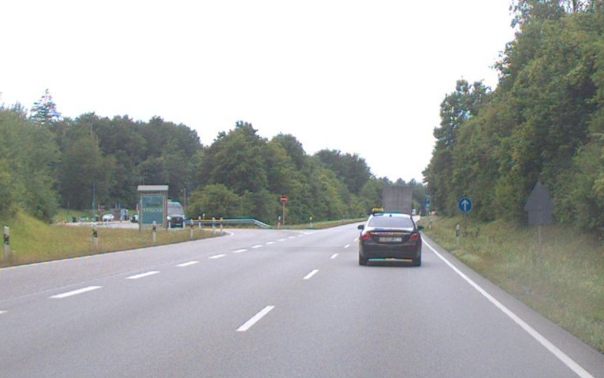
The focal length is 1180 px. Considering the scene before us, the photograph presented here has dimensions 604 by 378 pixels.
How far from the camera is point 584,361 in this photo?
12.3 meters

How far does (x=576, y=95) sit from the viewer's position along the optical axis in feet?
148

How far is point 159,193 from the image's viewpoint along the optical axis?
79.6 meters

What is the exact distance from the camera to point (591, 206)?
37.0m

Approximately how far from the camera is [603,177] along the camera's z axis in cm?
3342

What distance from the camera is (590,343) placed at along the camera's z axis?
45.5 ft

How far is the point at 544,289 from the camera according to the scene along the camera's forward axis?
2423 cm

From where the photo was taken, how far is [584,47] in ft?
145
